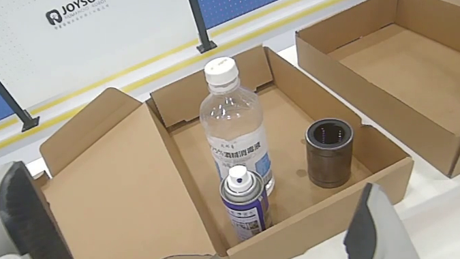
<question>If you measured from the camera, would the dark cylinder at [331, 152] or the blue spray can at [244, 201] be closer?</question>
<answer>blue spray can</answer>
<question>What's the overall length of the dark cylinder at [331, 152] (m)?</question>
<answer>0.082</answer>
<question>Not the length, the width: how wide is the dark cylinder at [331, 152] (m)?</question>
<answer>0.048</answer>
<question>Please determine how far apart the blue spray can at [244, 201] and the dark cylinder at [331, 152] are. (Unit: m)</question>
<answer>0.121</answer>
